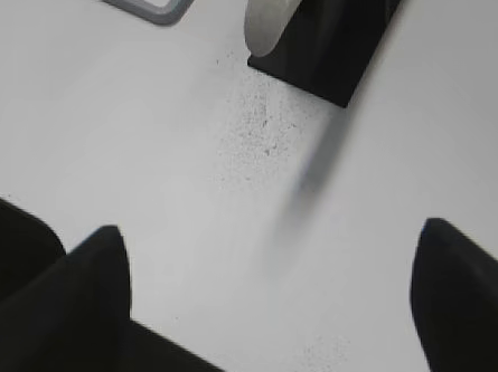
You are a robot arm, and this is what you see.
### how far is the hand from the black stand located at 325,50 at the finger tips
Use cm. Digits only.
27.5

